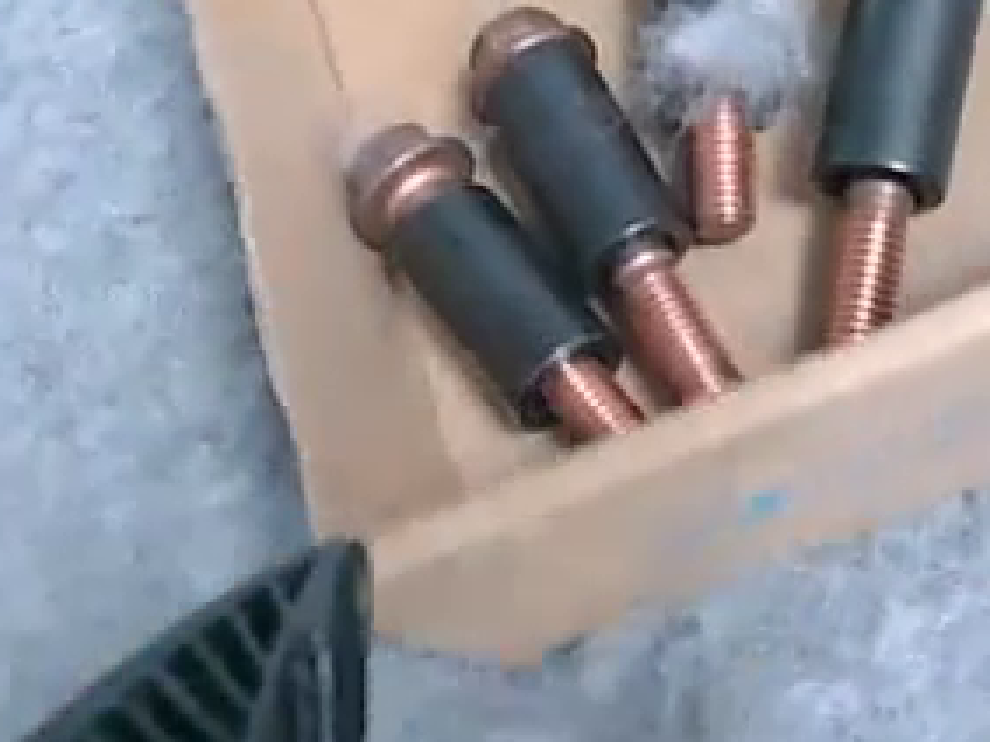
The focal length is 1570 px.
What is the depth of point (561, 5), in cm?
24.8
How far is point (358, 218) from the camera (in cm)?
22.9
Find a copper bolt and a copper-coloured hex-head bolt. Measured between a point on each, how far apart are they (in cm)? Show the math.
Copper bolt: pixel (680, 348), depth: about 20.7 cm
Copper-coloured hex-head bolt: pixel (446, 232), depth: about 22.2 cm
Offset across the image: about 3.5 cm
Depth offset = 22.2 - 20.7 = 1.5 cm
Total distance = sqrt(offset across the image^2 + depth offset^2) = sqrt(3.5^2 + 1.5^2) = 3.8 cm
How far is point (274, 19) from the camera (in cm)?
24.2
